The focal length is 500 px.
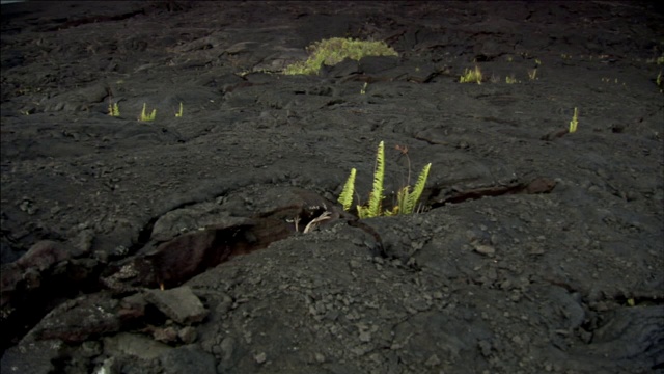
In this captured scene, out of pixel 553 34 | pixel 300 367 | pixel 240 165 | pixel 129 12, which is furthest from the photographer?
pixel 129 12

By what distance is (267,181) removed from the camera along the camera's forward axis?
4.61m

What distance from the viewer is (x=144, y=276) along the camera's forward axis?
3203 millimetres

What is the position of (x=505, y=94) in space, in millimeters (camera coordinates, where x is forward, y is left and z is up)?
(9234, -3193, 1706)

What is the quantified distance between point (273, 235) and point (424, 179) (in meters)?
1.52

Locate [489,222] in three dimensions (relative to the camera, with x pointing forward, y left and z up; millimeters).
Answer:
(4137, -1294, -295)

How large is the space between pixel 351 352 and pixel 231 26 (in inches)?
638

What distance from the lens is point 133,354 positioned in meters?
2.59

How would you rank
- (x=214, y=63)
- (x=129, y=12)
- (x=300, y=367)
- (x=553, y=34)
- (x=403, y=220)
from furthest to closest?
1. (x=129, y=12)
2. (x=553, y=34)
3. (x=214, y=63)
4. (x=403, y=220)
5. (x=300, y=367)

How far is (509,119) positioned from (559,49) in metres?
9.07

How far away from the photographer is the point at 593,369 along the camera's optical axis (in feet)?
8.73

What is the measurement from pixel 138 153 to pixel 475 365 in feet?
12.4

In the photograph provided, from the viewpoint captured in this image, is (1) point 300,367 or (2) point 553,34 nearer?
(1) point 300,367

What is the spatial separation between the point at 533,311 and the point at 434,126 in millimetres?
4085

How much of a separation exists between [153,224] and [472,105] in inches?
247

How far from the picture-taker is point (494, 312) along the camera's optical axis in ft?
10.2

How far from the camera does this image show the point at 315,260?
341cm

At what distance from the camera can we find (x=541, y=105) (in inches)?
330

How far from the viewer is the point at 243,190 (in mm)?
4359

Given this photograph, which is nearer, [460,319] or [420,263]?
[460,319]

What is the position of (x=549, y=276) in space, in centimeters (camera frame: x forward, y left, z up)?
(353, -152, -63)

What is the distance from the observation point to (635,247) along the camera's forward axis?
3.99m
